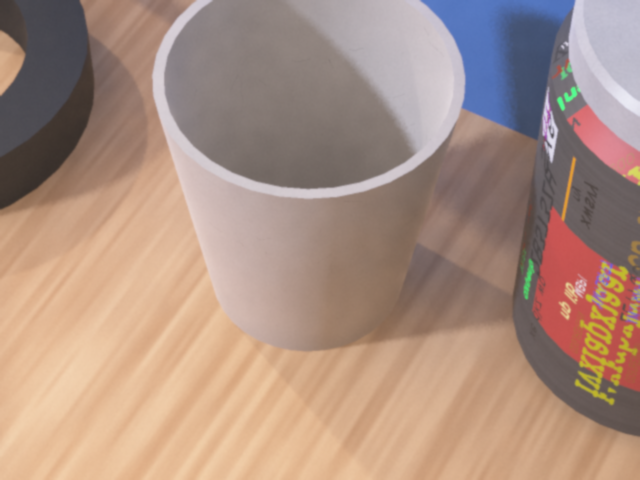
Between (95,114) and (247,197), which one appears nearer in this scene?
(247,197)

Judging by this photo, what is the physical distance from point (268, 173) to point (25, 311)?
8.5 cm

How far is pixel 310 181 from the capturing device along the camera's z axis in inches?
22.21

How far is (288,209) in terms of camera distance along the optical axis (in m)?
0.465

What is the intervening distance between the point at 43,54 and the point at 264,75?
8.7 centimetres

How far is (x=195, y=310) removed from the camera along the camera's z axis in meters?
0.547

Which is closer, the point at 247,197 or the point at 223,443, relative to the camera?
the point at 247,197

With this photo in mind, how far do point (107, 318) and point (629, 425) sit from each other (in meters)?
0.158

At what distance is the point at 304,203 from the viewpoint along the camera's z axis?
46.2cm

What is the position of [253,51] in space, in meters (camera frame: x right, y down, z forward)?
(-0.019, -0.055, 0.523)

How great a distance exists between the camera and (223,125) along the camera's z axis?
1.747ft

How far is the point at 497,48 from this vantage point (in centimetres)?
56.7

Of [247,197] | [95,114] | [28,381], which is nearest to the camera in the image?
[247,197]

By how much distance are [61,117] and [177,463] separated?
0.122m

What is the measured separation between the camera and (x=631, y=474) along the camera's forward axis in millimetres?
514

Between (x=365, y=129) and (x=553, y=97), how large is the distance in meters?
0.098

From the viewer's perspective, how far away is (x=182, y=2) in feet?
2.051

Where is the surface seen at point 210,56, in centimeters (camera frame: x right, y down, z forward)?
(-3.1, -5.2, 51.3)

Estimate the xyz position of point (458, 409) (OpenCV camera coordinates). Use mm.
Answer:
(40, 49, 527)

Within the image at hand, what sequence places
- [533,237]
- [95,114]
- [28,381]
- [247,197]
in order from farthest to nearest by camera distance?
[95,114] > [28,381] > [533,237] > [247,197]

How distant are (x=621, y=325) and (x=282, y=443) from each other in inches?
4.17

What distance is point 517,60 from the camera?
22.29 inches
